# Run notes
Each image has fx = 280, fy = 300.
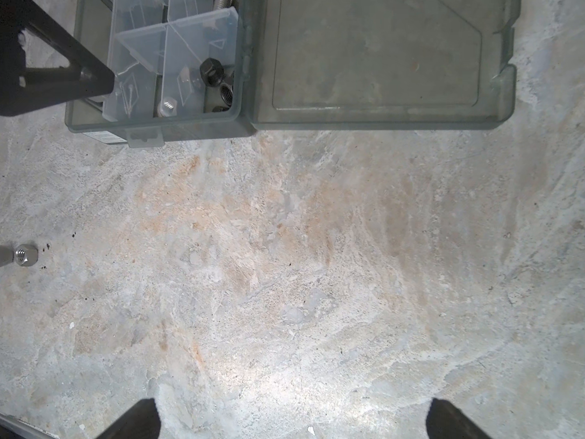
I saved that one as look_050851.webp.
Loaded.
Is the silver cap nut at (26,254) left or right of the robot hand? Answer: left
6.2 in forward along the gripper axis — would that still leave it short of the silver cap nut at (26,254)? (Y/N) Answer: Y
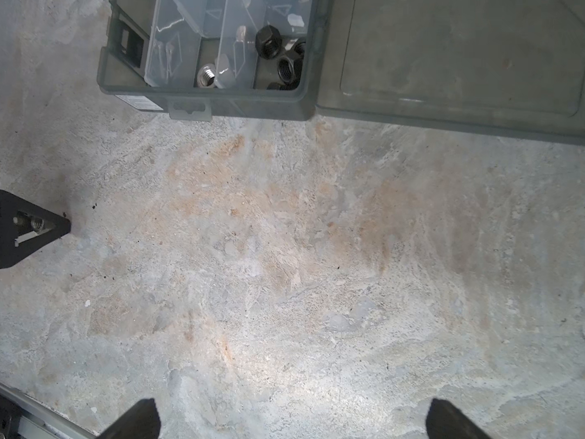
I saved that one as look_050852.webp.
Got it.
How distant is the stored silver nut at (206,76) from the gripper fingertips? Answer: 11.2 in
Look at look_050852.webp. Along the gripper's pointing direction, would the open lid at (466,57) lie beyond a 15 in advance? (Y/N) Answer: N
